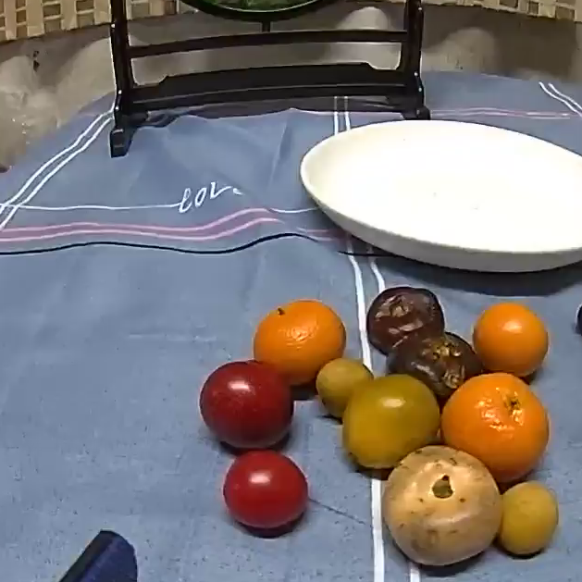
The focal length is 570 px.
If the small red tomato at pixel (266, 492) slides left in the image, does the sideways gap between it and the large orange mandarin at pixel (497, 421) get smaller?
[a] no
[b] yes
a
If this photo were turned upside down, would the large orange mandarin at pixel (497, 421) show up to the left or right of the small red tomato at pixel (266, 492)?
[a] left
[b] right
a
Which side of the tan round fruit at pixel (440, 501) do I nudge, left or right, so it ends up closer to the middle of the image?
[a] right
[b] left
a
